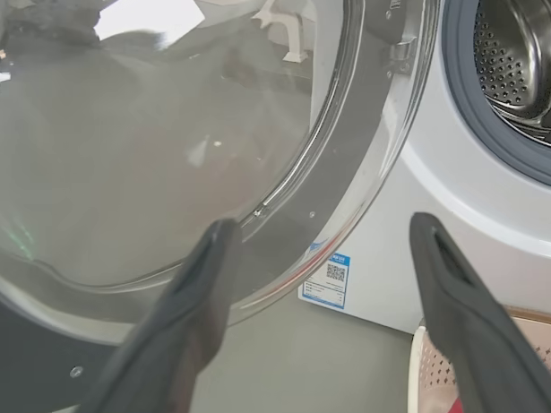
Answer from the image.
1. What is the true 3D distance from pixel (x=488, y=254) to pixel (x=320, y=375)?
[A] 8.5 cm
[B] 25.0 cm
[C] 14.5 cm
B
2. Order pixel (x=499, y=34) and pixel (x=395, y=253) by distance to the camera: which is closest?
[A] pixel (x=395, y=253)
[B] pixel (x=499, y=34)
A
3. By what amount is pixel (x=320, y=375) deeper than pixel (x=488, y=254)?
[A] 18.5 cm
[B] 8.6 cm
B
